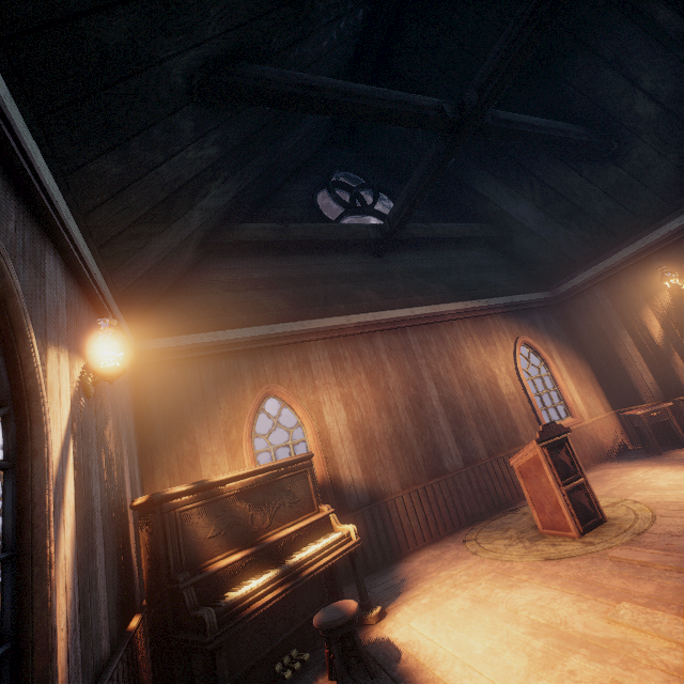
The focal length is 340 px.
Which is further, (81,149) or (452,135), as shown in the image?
(452,135)

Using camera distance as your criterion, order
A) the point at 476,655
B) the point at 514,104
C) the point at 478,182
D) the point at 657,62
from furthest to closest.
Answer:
the point at 478,182
the point at 514,104
the point at 657,62
the point at 476,655

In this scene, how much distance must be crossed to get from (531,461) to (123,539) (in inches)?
189

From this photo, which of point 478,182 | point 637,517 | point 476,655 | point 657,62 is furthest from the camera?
point 478,182

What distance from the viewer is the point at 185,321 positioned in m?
5.67

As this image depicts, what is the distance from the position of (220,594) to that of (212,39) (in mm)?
5120

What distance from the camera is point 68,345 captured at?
2.55 metres

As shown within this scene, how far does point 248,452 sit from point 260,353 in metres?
1.64

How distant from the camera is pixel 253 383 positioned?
561 centimetres

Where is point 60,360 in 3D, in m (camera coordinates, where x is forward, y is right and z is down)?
(2.34, -1.93, 0.13)

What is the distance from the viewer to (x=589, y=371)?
8.49 m

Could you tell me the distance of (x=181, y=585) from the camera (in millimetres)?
2713

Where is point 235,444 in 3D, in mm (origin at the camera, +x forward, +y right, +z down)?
(5176, -1609, 1545)

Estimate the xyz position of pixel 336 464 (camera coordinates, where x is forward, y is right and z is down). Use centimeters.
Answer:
(556, -10, 199)

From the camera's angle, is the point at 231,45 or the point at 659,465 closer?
the point at 231,45

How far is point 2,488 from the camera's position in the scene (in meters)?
1.54

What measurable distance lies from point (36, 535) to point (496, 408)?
7.20 m

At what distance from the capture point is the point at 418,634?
318 centimetres

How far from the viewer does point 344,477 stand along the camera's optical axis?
5527 mm

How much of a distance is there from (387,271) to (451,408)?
3.20m

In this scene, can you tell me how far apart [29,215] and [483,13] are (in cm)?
749

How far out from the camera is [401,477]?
5844 millimetres

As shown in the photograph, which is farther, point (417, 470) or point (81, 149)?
point (417, 470)
